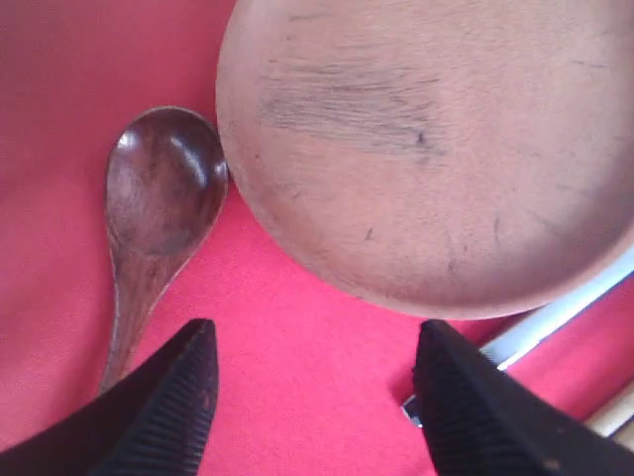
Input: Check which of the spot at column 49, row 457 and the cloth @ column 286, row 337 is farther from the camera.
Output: cloth @ column 286, row 337
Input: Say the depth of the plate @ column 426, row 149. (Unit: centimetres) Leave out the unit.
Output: 16.8
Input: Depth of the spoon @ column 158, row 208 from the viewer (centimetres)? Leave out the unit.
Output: 16.5
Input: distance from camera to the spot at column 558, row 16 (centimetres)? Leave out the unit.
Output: 17.1
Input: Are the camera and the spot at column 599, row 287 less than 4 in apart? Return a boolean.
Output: False
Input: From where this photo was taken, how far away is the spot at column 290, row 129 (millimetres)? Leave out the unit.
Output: 169
